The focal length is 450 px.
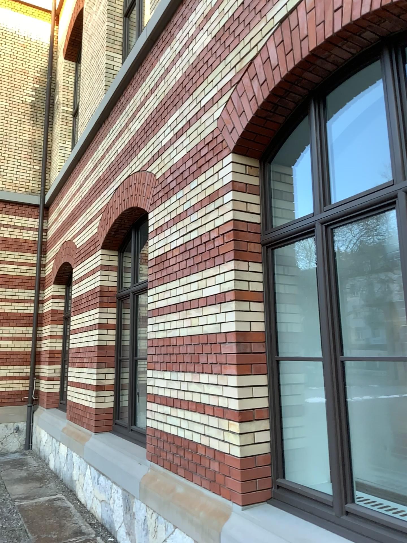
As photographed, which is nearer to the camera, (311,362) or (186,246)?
(311,362)

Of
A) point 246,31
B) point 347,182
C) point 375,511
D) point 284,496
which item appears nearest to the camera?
point 375,511

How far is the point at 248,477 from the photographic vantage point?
2.76m

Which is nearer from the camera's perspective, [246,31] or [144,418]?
[246,31]

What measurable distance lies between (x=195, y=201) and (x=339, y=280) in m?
1.46

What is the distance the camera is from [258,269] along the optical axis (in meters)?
3.01

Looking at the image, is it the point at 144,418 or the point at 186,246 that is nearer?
the point at 186,246

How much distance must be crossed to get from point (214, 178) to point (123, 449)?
3.05 m

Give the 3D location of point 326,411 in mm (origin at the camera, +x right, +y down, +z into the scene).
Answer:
(692, 815, 2510)

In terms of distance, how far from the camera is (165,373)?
12.7 ft

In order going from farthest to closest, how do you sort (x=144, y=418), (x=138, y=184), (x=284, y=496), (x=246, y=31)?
(x=138, y=184)
(x=144, y=418)
(x=246, y=31)
(x=284, y=496)

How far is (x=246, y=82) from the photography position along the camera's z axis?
122 inches

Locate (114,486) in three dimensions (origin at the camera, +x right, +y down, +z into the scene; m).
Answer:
(-0.89, 2.21, 4.52)

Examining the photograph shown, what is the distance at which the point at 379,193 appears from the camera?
232cm

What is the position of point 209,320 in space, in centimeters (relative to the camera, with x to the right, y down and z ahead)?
(5, 40, 326)

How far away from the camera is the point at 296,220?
301 centimetres

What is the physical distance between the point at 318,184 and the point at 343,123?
20.2 inches

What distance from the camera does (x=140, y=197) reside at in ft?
16.0

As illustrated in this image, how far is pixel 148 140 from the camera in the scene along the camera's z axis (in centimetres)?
473

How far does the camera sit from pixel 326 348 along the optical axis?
2516mm

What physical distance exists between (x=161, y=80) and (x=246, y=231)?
2.32m

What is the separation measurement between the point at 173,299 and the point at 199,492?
1.48 meters

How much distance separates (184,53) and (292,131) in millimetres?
1589
